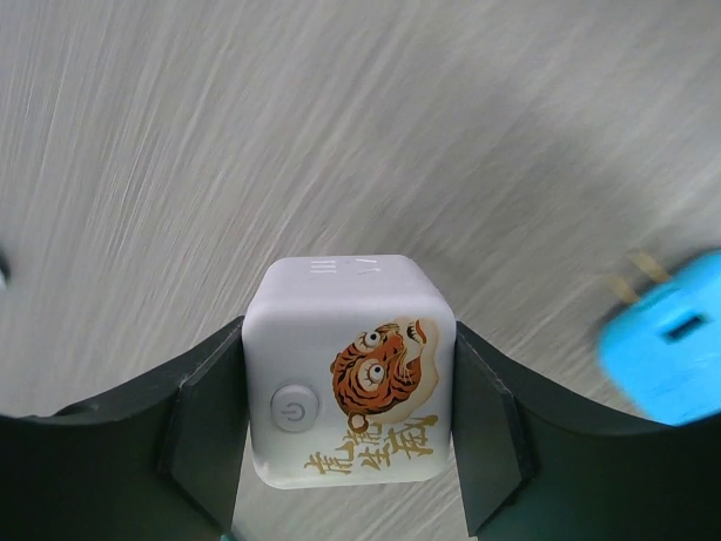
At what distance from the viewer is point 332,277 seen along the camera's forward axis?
0.137 metres

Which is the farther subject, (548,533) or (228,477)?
(228,477)

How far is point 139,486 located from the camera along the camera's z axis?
0.222 ft

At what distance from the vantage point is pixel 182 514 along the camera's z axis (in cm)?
8.4

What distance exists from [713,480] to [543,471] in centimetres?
3.1

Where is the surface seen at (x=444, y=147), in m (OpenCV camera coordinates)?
(0.038, -0.056, 0.207)

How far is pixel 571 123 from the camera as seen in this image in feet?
0.594

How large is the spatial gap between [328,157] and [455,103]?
7.0cm

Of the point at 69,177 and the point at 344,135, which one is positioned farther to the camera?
the point at 69,177

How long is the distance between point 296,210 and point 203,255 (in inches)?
3.20

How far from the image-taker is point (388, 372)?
0.382ft

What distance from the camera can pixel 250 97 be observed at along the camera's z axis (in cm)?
25.5

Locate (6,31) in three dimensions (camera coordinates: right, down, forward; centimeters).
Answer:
(-27.7, -18.7, 35.8)

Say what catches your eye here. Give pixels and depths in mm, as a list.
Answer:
- white cube socket (350, 369): 115 mm

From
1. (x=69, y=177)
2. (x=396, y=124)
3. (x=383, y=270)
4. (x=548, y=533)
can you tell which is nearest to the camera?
(x=548, y=533)

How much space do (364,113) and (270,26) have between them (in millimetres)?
73

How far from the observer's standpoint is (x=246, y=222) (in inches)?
10.75

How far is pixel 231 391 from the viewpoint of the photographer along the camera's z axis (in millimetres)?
114
